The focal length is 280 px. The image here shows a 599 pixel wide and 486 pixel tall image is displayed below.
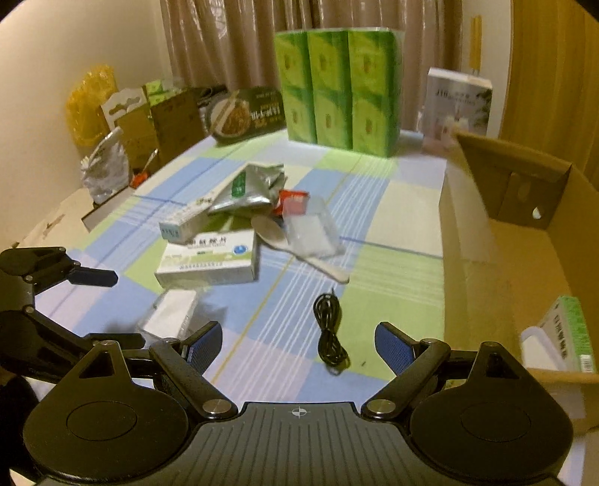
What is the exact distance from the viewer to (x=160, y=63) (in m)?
1.495

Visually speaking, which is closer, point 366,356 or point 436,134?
point 366,356

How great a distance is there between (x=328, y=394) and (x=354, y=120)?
0.491 metres

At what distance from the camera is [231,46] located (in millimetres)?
1308

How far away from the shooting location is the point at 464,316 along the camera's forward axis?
18.9cm

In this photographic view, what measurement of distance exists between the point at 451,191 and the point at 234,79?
165.8 centimetres

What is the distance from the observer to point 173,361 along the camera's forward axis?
74 millimetres

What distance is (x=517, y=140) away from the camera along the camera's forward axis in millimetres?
504

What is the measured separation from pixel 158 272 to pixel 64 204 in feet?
5.101

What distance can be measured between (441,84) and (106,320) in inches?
26.44

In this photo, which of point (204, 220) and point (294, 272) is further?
point (204, 220)

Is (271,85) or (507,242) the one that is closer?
(507,242)

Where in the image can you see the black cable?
(330, 329)

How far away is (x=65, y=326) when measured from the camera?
28.0 cm

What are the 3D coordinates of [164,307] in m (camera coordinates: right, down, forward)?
(-0.133, 0.049, 0.255)

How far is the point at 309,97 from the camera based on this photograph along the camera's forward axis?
0.517m

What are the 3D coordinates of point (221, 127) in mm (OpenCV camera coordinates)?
(-185, -315, 605)

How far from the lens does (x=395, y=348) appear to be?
11.0cm
